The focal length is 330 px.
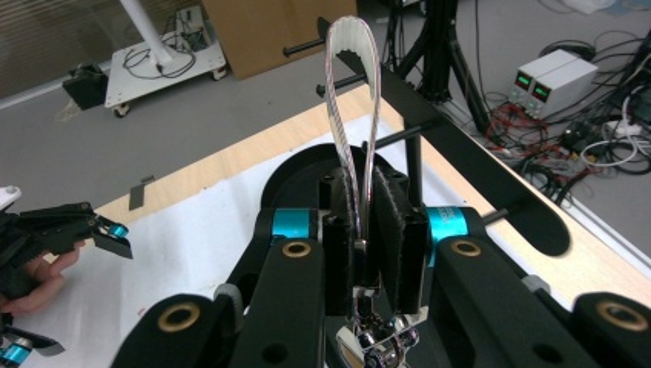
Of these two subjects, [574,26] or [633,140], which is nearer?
[633,140]

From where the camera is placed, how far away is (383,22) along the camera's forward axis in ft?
6.391

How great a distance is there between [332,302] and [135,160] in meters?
1.729

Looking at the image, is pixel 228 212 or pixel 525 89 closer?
pixel 228 212

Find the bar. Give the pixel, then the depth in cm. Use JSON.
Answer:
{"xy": [469, 164], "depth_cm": 16.5}

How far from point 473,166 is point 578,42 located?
1873 millimetres

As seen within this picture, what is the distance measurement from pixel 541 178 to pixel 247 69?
4.772 feet

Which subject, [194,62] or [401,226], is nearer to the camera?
[401,226]

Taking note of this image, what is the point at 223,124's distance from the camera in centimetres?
160.4

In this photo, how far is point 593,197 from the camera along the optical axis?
40.75 inches

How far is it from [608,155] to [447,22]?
695mm

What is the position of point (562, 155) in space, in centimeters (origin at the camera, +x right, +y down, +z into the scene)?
(80.7, -9.5, 112.7)

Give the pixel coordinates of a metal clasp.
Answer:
[376,341]

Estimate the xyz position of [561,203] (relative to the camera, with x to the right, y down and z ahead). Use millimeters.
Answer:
(734, 62, 1031)

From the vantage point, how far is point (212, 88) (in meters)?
1.821

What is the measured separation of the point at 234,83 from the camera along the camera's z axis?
5.949 ft

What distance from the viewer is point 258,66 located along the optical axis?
1.800 meters

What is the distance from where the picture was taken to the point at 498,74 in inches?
59.13

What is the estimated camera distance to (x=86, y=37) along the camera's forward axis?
2127mm
